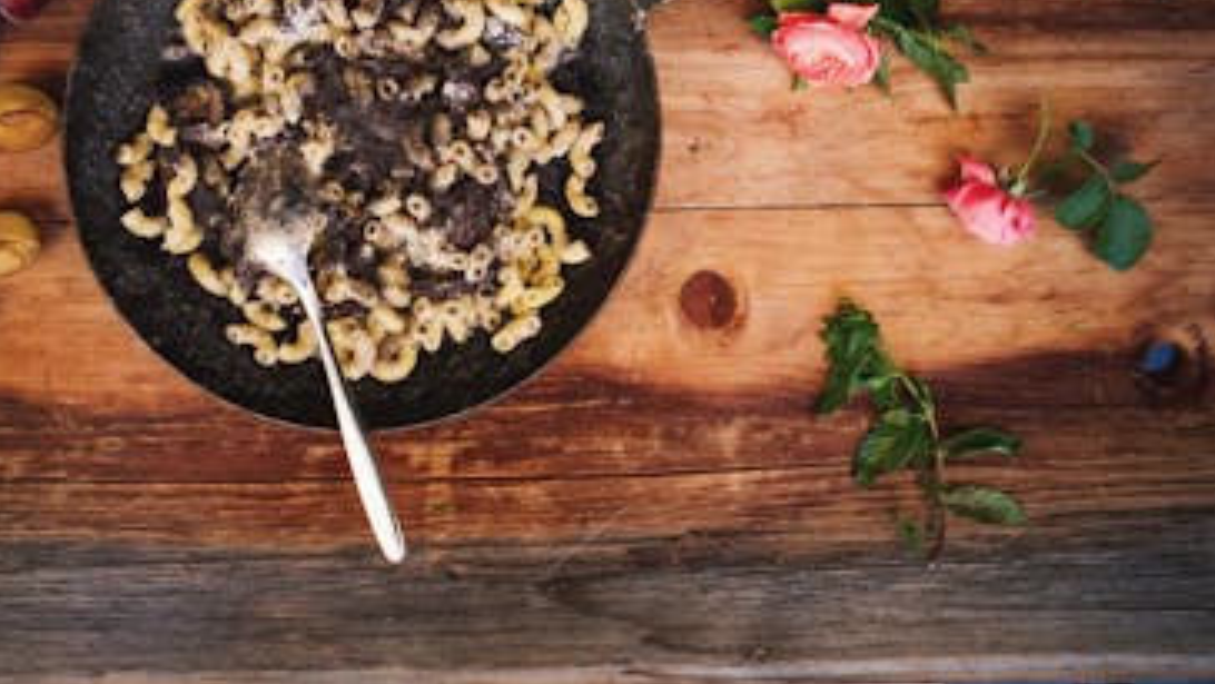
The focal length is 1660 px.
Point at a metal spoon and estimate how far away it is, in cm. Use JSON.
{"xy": [292, 261], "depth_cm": 73.5}
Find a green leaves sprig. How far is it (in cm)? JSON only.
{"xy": [909, 432], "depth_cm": 77.3}
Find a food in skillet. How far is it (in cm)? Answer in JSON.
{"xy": [375, 138], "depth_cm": 76.0}
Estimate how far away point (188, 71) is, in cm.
76.3
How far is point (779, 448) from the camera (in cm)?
78.7
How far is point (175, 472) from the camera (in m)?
0.779
